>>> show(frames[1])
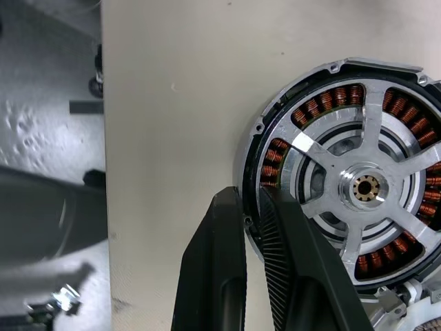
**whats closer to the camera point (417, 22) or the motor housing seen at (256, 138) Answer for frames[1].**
I'd say the motor housing seen at (256, 138).

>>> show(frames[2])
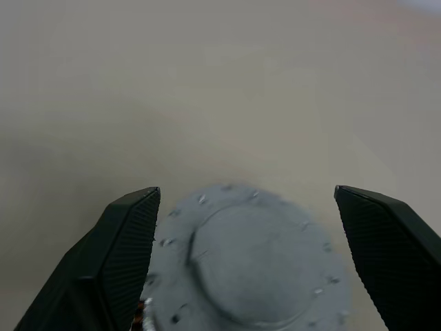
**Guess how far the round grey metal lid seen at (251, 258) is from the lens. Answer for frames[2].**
Maybe 0.112 m.

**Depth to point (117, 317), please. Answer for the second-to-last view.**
Roughly 0.125 m.

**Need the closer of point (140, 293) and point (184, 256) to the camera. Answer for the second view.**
Looks like point (140, 293).

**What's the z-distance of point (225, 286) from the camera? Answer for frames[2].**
Maybe 0.106 m.

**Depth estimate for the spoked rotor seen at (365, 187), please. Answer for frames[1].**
Close to 0.099 m.

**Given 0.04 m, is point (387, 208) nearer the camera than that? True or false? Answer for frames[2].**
false

